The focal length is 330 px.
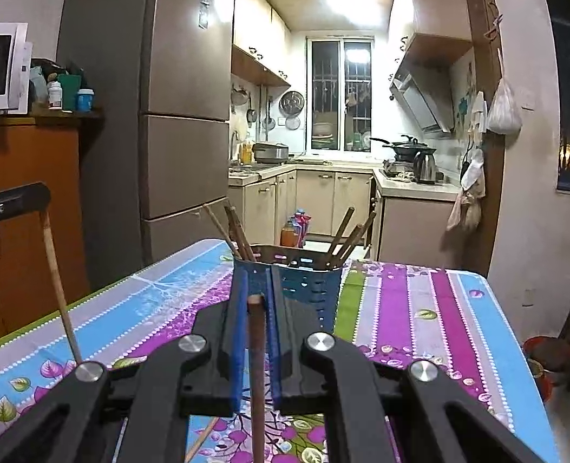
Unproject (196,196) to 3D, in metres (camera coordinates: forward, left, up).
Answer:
(1.286, 0.353, 0.136)

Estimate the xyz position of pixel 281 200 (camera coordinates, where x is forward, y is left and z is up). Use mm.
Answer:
(2803, 31, 260)

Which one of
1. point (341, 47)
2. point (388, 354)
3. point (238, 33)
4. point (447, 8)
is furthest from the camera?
point (341, 47)

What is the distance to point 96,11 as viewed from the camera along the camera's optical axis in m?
0.934

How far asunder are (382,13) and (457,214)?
7.416 ft

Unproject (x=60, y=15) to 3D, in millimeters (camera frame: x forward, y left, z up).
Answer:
(1001, 1004, 955)

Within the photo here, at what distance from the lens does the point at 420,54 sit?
186.7 centimetres

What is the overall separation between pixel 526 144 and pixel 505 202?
0.303 meters

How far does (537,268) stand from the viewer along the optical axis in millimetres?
1380

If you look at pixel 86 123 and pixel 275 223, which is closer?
pixel 86 123

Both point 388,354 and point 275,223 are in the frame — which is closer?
point 388,354

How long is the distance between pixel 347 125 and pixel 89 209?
3.089 meters

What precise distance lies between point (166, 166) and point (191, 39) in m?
0.504

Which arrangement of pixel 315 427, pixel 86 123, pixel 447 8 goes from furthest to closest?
1. pixel 447 8
2. pixel 86 123
3. pixel 315 427

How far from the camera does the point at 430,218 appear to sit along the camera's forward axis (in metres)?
1.726

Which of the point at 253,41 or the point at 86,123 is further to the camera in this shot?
the point at 253,41

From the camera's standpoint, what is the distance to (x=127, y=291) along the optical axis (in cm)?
60.8

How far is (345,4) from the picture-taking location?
251.7cm

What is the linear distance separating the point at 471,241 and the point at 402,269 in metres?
1.119

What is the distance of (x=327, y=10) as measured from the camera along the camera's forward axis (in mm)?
2672

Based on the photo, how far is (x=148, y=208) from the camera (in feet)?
3.384

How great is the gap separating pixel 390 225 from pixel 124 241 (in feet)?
4.470

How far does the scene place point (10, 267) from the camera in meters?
0.730
